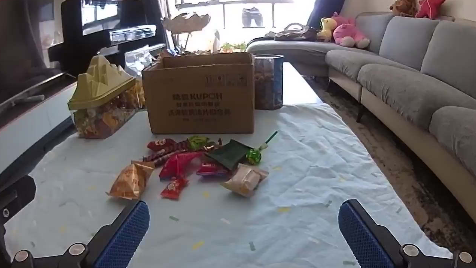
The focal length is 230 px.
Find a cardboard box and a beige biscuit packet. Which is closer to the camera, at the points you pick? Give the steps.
Cardboard box: pixel (206, 94), depth ≈ 45.1 cm
Beige biscuit packet: pixel (245, 178), depth ≈ 31.5 cm
Depths: 31.5 < 45.1
Answer: beige biscuit packet
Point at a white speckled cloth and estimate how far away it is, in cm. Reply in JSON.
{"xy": [218, 256], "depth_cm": 22.7}
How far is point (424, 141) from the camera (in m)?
0.764
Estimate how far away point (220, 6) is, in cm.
391.6
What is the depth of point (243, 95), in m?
0.450
